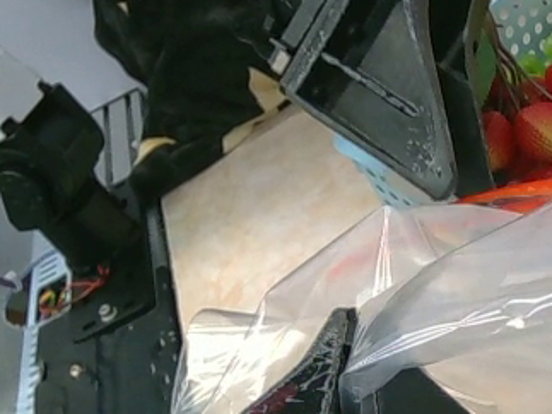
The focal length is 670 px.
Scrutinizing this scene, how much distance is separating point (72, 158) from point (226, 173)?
14.7 centimetres

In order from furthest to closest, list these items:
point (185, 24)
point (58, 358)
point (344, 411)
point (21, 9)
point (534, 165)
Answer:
point (21, 9) → point (185, 24) → point (58, 358) → point (534, 165) → point (344, 411)

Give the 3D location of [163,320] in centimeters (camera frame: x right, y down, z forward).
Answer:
(-8.3, 8.6, 52.1)

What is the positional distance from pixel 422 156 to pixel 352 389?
0.183m

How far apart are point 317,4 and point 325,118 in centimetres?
5.0

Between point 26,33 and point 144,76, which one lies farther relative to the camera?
point 26,33

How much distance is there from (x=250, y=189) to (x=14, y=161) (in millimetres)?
186

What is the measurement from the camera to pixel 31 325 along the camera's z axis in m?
0.584

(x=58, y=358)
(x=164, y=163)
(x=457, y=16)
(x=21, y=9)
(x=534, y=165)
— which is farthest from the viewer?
(x=21, y=9)

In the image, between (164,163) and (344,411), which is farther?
(164,163)

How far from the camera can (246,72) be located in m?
0.630

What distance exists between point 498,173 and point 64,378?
0.344 metres

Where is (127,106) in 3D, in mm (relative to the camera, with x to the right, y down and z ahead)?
(-174, -119, 840)

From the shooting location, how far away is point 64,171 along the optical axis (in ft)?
1.739

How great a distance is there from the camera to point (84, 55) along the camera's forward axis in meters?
0.841

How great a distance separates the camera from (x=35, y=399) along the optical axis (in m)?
0.510

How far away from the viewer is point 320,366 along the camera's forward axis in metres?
0.105

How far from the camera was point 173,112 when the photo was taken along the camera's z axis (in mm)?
658

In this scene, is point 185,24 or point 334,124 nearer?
point 334,124

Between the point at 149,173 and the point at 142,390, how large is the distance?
243 millimetres

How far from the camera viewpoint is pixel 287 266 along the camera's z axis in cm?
50.2

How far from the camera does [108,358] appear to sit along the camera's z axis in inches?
20.12

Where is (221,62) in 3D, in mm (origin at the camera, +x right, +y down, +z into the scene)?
(-47, -130, 625)
